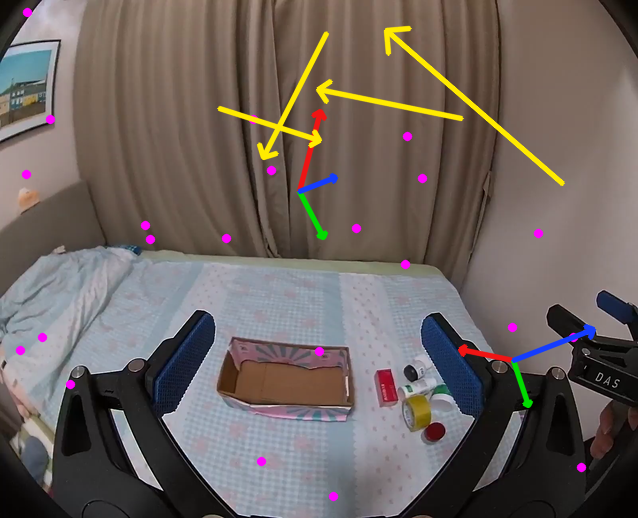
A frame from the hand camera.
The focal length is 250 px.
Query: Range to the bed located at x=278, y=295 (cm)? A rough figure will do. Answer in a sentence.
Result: The camera is 93 cm from the bed located at x=278, y=295.
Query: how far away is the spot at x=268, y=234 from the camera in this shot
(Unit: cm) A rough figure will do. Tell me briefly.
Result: Maybe 103 cm.
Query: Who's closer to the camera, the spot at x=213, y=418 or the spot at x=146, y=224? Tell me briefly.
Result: the spot at x=213, y=418
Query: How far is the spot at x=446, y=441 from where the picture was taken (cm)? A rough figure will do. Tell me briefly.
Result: Around 45 cm.
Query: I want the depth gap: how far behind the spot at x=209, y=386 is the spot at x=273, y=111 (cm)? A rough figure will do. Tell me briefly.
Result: Something like 21 cm.
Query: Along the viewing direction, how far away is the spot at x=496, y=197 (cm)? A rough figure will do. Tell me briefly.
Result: Depth: 83 cm.
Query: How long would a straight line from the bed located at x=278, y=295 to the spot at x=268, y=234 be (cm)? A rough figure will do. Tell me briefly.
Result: Somewhere around 27 cm.
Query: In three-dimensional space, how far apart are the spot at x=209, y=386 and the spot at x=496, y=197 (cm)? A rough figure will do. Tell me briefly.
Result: approx 125 cm
